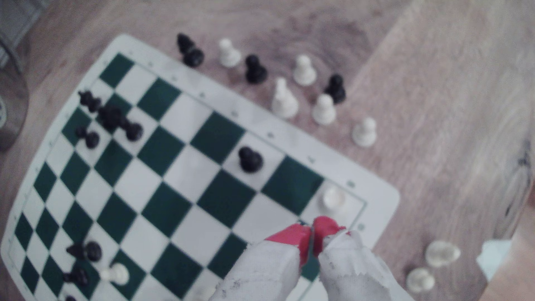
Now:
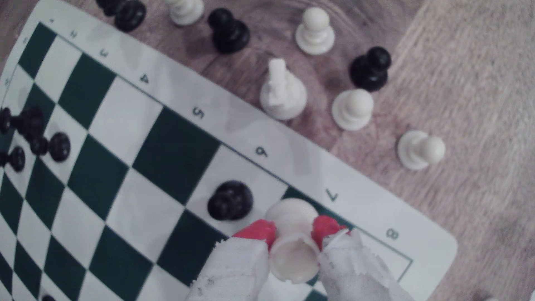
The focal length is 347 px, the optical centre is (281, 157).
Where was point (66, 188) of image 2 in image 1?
[135, 159]
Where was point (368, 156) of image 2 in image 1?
[334, 138]
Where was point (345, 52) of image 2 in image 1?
[322, 84]
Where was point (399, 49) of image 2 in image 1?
[355, 81]
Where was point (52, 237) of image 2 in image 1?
[112, 193]
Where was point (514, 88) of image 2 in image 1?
[438, 99]
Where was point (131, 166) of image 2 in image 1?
[188, 144]
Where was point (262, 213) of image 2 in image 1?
[269, 170]
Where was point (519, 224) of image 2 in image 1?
[453, 187]
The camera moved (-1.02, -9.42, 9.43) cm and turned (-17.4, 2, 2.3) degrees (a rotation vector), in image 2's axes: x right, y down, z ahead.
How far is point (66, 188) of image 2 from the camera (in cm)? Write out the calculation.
Same point in image 1: (135, 159)
Lens distortion: too large to triangulate
Estimated depth ≈ 16.5 cm
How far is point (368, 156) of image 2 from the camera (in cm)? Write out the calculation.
Same point in image 1: (334, 138)
Lens distortion: small
Corrected for the turn = (334, 138) rotated by (17.4, -2, -2.3) degrees = (322, 25)
Disparity in y = 25 - 156 = -131 px
Pixels from centre = 25 - 157 = -132 px
Depth = (focal length · move down - pixels from centre · move ahead) / disparity = (347 · (-9.42) - (-132) · 9.43) / (-131) = (-3268.74 - (-1244.76)) / (-131) = -2023.98 / (-131) = 15.5 cm
